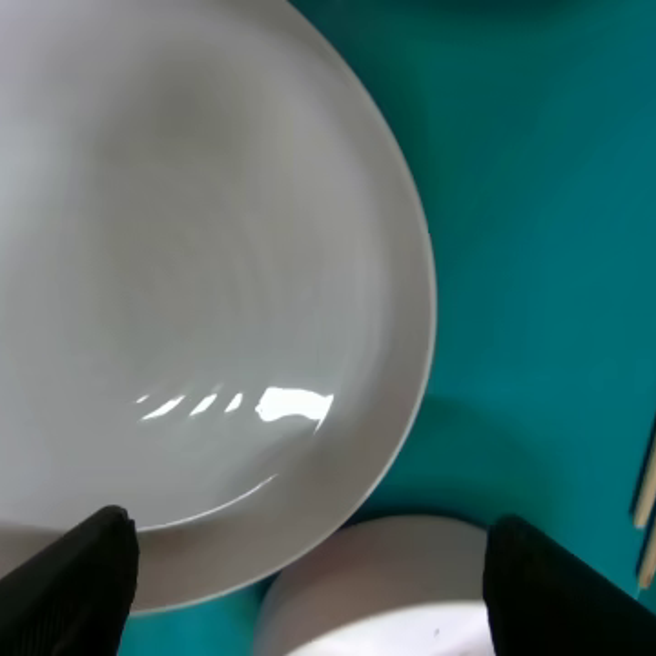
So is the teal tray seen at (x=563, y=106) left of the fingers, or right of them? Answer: right
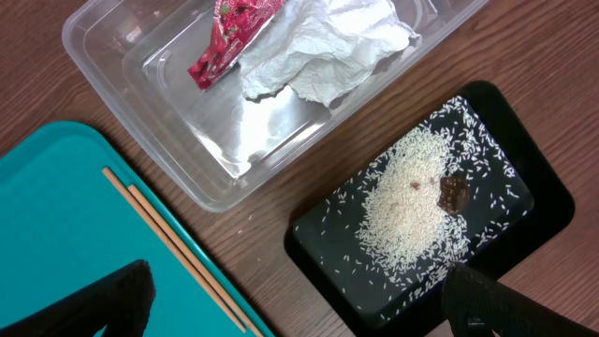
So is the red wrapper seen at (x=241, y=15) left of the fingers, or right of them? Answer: left
